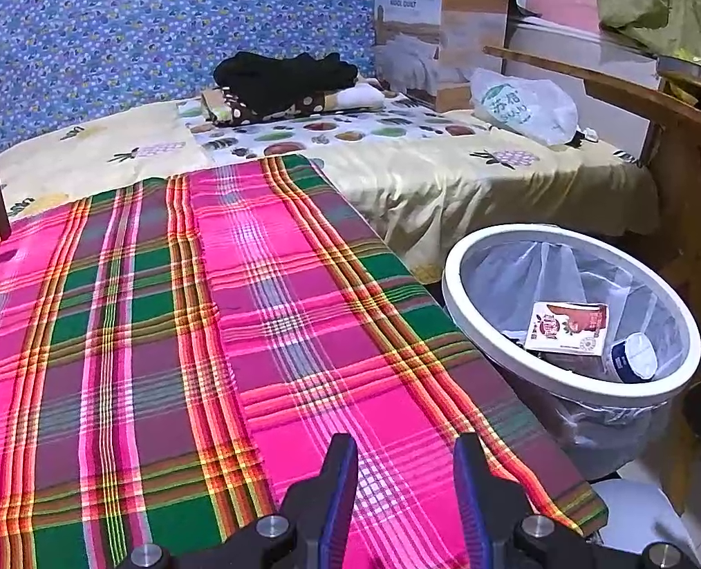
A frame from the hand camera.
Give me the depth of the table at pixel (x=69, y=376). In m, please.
0.244m
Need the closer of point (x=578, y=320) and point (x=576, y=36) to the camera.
point (x=578, y=320)
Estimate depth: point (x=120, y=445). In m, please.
0.204m
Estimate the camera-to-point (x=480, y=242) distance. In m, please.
0.391m
